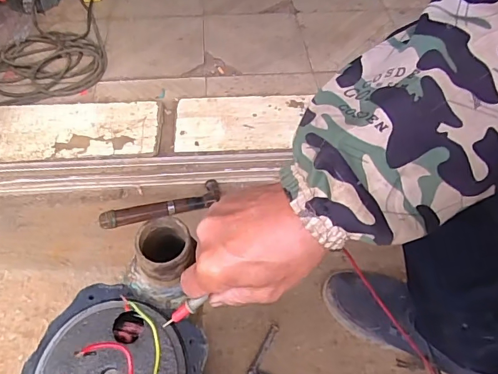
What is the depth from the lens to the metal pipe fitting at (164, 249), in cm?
37.9
